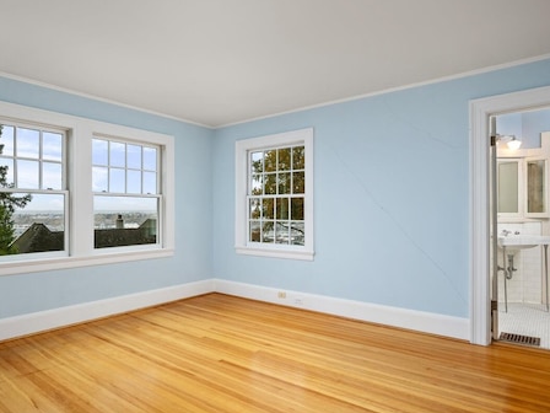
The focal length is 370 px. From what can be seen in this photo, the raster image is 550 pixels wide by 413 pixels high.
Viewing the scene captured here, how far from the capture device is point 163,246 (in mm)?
5048

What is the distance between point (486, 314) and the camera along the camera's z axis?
3.63 metres

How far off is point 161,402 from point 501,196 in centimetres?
544

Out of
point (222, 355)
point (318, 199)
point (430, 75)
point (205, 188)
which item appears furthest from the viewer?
point (205, 188)

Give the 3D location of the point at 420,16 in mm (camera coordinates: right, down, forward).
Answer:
(997, -1314, 2650)

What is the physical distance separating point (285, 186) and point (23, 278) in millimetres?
3309

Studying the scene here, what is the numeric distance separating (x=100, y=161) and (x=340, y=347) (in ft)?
11.3

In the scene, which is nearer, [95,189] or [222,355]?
[222,355]

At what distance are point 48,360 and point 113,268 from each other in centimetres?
151

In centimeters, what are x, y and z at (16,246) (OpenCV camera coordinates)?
(-269, 42, 361)

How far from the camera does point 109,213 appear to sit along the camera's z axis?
4.47 metres

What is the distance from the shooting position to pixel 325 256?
4.64 m

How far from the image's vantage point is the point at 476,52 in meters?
3.29

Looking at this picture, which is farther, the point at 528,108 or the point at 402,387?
the point at 528,108

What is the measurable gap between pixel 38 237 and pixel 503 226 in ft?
20.0

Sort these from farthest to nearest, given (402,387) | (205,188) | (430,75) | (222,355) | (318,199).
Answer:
(205,188), (318,199), (430,75), (222,355), (402,387)

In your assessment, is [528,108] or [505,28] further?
[528,108]

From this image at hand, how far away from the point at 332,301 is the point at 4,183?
3830 millimetres

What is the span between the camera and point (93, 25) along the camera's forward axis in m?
2.58

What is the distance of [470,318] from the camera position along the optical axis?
3689 millimetres

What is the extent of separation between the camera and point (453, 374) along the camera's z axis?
9.71ft

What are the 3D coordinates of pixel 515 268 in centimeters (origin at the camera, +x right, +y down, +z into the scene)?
(328, 86, 535)

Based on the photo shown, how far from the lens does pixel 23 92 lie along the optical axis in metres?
3.58
